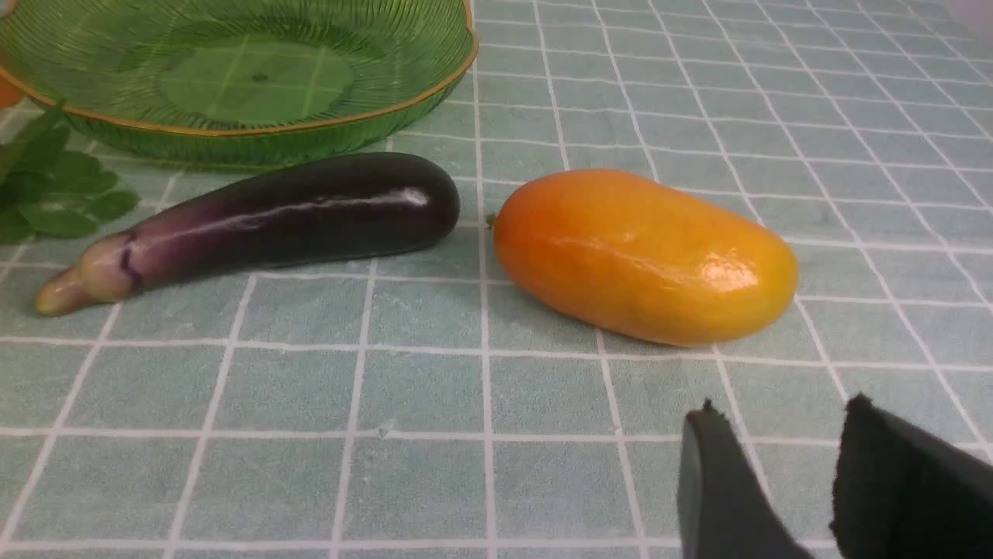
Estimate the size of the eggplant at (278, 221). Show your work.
True size ≈ 14.9 cm
Edge pixels: (81, 257), (456, 190)
Apparent size = sqrt((456 - 81)^2 + (257 - 190)^2) = 381 px
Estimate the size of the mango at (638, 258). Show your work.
True size ≈ 11.7 cm
Edge pixels: (502, 206), (782, 314)
Apparent size = sqrt((782 - 502)^2 + (314 - 206)^2) = 300 px
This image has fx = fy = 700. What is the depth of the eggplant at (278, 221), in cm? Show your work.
Depth = focal length * true size / apparent size = 700 * 14.9 / 381 = 27.4 cm
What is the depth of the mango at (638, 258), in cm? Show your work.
Depth = focal length * true size / apparent size = 700 * 11.7 / 300 = 27.3 cm
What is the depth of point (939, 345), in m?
0.314
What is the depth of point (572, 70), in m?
0.472
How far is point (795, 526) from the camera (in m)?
0.240
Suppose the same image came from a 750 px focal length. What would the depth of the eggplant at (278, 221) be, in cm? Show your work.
Depth = focal length * true size / apparent size = 750 * 14.9 / 381 = 29.3 cm
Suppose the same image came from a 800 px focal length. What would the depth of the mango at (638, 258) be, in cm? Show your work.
Depth = focal length * true size / apparent size = 800 * 11.7 / 300 = 31.2 cm
